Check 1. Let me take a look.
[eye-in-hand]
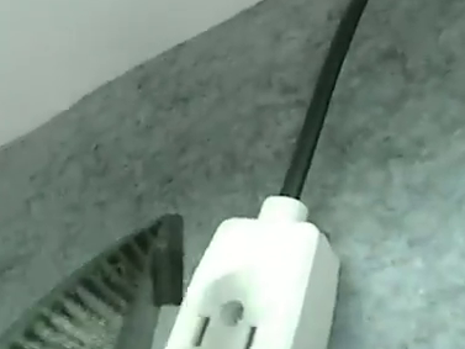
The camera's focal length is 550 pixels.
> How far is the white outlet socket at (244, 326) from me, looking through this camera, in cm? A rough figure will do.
around 12 centimetres
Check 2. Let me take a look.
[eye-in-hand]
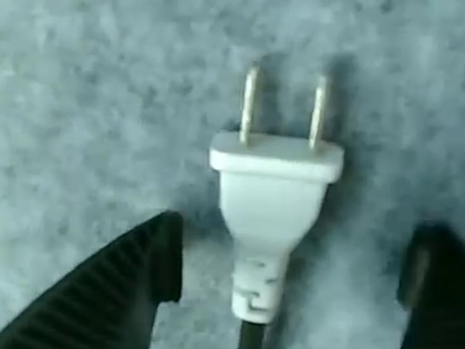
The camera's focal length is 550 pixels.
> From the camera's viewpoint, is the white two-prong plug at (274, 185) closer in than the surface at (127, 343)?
no
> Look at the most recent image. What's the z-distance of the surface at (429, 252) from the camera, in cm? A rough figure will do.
around 11 centimetres
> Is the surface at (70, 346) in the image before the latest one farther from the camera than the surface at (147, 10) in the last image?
no
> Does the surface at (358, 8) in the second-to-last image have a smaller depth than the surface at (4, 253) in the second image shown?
no
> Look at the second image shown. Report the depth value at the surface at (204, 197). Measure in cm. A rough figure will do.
around 13 centimetres
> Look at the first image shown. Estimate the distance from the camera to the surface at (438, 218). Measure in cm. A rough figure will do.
around 13 centimetres
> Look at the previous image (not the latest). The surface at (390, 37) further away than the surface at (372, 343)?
yes
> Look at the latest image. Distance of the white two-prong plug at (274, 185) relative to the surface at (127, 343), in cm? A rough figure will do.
around 4 centimetres
